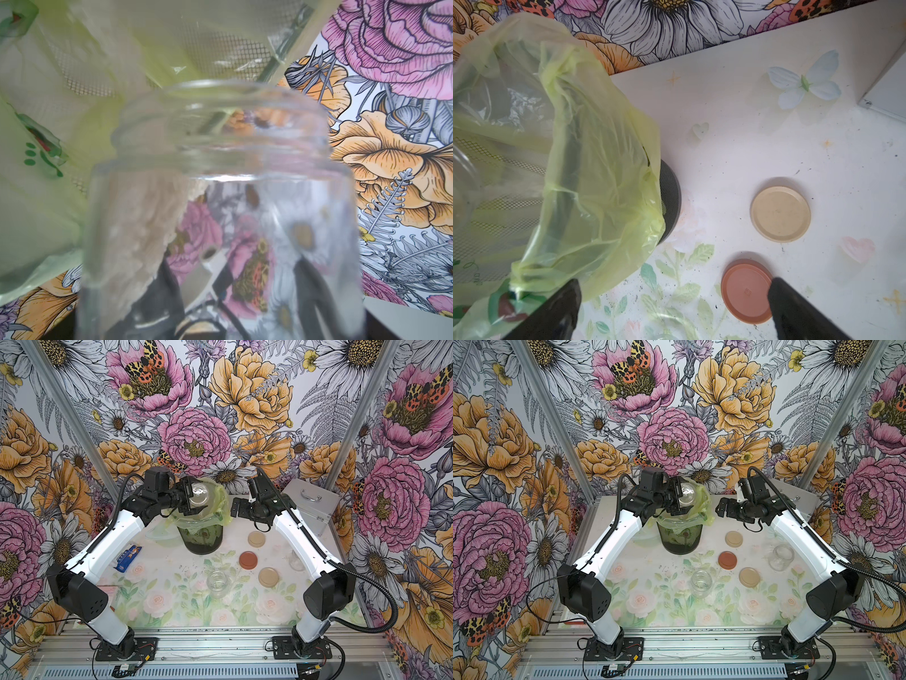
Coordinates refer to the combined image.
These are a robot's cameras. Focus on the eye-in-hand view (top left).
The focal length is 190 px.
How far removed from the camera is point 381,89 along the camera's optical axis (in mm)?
314

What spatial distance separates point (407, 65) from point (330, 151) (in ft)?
0.69

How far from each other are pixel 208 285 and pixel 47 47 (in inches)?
8.07

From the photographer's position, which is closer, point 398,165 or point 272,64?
point 272,64

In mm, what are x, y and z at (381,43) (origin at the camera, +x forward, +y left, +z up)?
(275, -223, 171)

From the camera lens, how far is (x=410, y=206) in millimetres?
418

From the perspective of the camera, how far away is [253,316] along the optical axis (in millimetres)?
117

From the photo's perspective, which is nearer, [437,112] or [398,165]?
[437,112]

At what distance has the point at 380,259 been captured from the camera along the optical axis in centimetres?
59.4

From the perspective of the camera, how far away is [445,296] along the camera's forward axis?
0.52 meters

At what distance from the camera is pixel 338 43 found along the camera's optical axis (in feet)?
1.02

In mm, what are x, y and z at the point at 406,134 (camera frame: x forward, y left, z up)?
(333, -307, 57)

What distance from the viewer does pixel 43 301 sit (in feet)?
1.86

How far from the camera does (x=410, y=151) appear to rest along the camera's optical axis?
347 mm

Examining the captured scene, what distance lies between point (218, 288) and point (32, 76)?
0.20m

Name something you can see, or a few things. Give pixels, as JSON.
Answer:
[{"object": "jar", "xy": [220, 182]}]

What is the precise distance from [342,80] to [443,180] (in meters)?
0.24

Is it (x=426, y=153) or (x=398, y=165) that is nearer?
(x=426, y=153)
